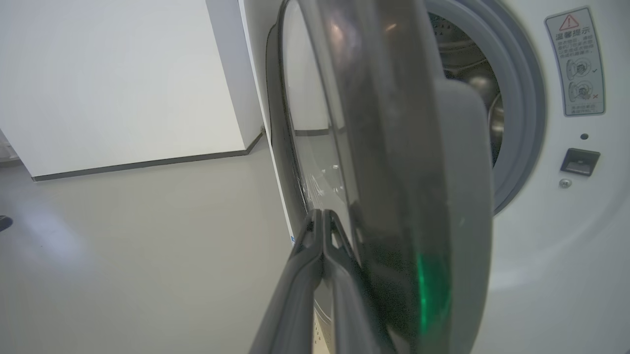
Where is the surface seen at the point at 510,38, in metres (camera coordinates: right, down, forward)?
(0.160, -0.113, 0.192)

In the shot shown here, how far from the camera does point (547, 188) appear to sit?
0.705 ft

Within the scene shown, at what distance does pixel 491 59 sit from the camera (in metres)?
0.205

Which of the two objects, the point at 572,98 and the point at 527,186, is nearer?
the point at 572,98

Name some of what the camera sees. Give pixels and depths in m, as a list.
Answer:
- grey warning sticker [575,61]: 0.170 m

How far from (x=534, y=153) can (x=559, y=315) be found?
0.169 m

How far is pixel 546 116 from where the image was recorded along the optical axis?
0.645 feet

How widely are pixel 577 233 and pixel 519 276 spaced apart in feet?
0.244

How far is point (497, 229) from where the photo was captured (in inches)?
10.33

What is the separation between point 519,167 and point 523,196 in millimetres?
31

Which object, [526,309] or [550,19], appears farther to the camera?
[526,309]

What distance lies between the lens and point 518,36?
188 millimetres

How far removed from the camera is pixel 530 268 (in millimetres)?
243

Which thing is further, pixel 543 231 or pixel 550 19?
pixel 543 231

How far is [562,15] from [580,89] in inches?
2.21

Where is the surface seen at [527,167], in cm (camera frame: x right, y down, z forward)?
(19.8, -0.8, 22.1)

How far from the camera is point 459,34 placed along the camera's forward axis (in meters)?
0.214

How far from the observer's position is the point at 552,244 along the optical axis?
0.225m
